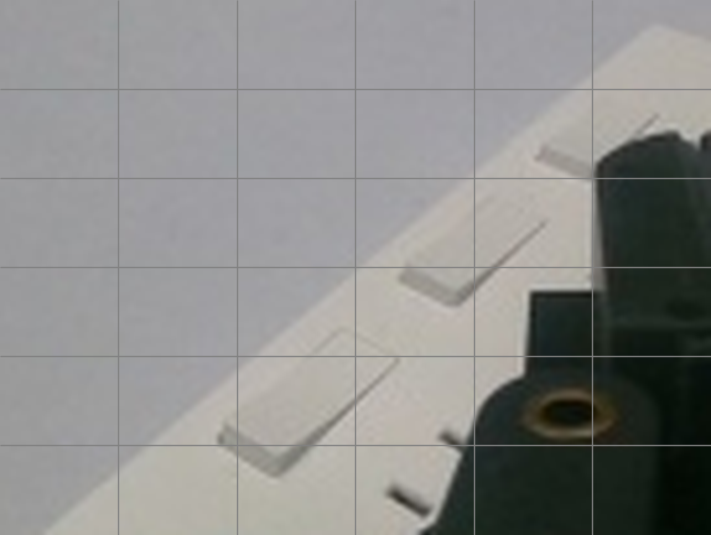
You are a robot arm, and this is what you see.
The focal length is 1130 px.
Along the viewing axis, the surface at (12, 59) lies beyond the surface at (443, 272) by 4.8 inches.
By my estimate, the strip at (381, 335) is 8.1 inches from the camera.
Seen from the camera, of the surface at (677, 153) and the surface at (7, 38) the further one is the surface at (7, 38).
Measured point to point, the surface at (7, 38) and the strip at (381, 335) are 7.4 inches apart.
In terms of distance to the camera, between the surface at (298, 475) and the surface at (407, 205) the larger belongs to the surface at (407, 205).
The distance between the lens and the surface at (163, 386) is 9.3 inches.
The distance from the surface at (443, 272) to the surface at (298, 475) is 1.9 inches.
